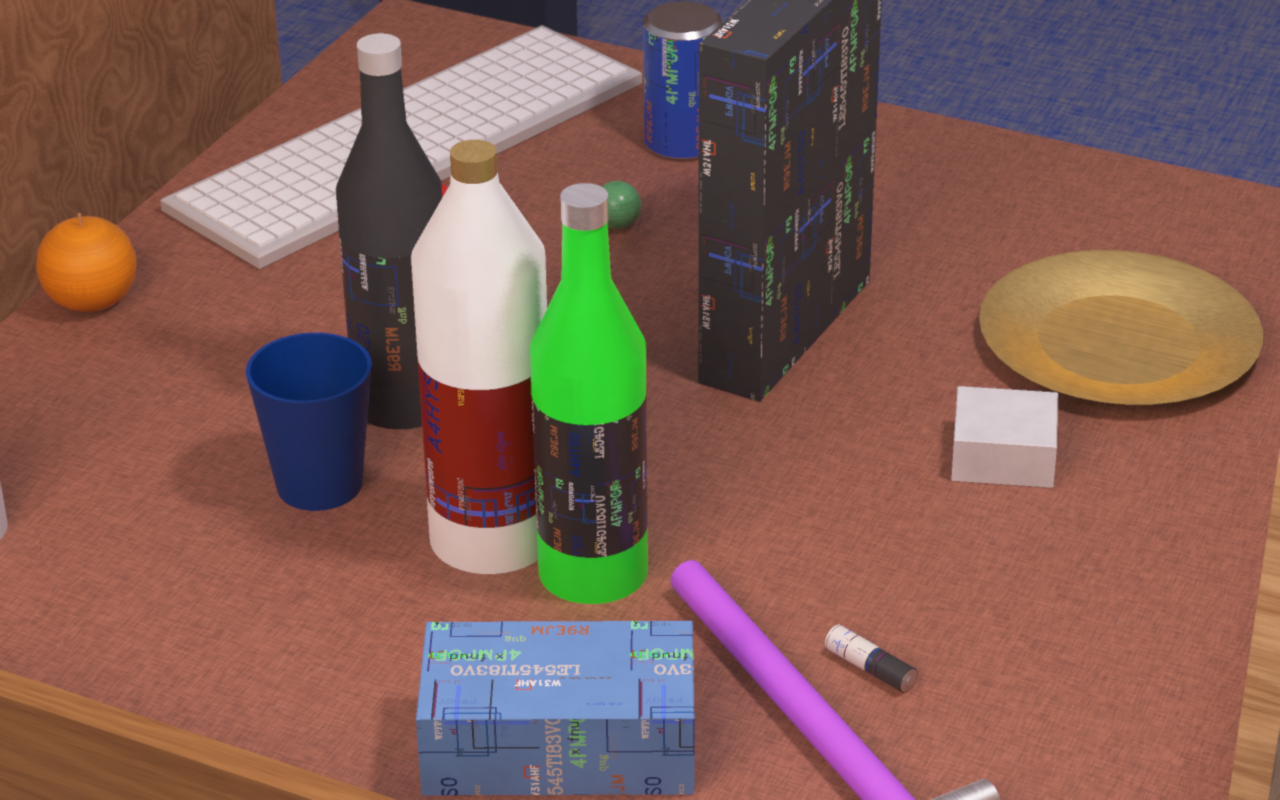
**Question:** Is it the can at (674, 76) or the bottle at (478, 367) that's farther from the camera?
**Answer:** The can.

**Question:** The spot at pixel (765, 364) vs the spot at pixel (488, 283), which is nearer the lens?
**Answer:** The spot at pixel (488, 283).

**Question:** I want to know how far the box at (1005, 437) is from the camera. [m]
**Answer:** 2.0 meters.

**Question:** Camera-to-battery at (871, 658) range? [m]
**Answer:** 1.9 meters.

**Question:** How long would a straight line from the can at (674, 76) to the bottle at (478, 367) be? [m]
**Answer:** 0.6 meters.

